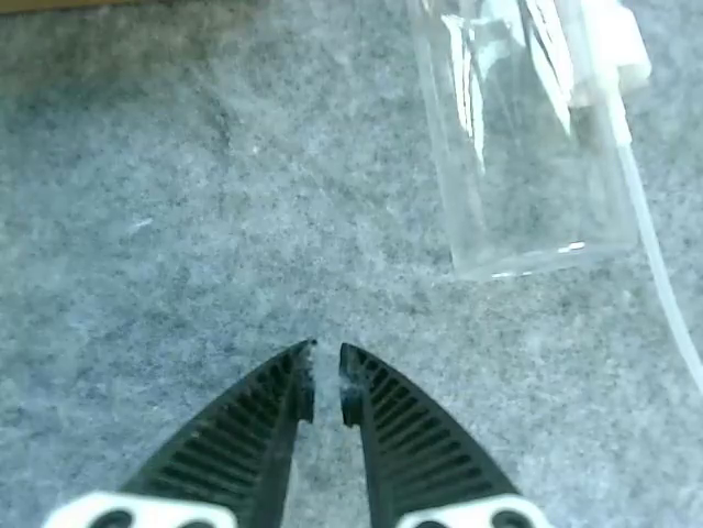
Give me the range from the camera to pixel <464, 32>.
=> Pixel <464, 32> sits 15 centimetres from the camera.
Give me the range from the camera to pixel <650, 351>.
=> Pixel <650, 351> sits 14 centimetres from the camera.
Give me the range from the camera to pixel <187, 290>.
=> Pixel <187, 290> sits 14 centimetres from the camera.
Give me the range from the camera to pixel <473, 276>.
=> Pixel <473, 276> sits 14 centimetres from the camera.
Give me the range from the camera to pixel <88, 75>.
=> Pixel <88, 75> sits 15 centimetres from the camera.
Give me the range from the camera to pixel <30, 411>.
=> Pixel <30, 411> sits 13 centimetres from the camera.
